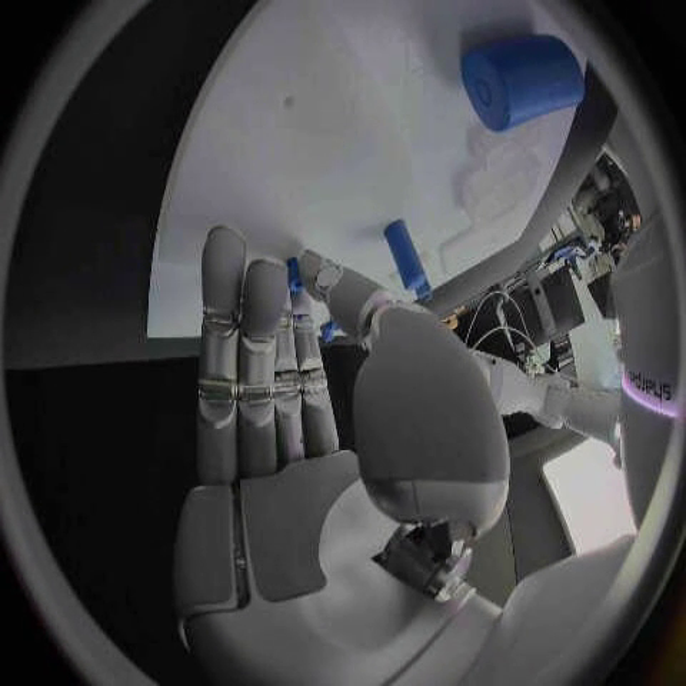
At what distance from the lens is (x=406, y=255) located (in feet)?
0.369

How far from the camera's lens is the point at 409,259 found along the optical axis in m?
0.112

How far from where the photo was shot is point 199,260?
0.086 metres
